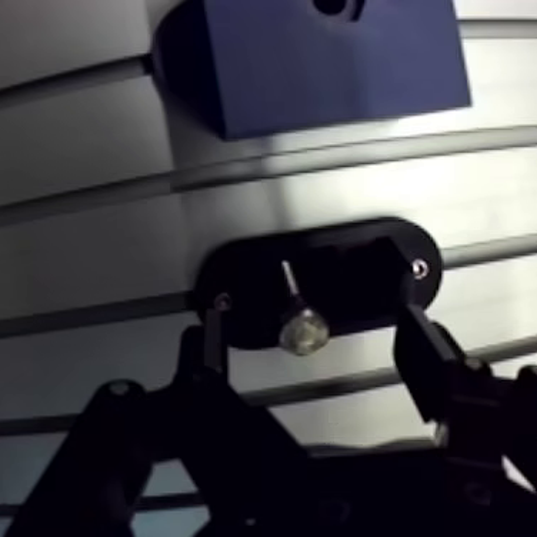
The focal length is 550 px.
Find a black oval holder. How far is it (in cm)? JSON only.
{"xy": [350, 260], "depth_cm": 21.5}
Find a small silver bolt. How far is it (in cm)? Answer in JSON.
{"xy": [420, 266], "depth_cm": 21.7}
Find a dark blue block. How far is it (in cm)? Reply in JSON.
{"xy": [276, 66], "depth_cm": 14.3}
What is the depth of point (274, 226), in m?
0.224
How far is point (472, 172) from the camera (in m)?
0.217
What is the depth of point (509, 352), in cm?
23.9
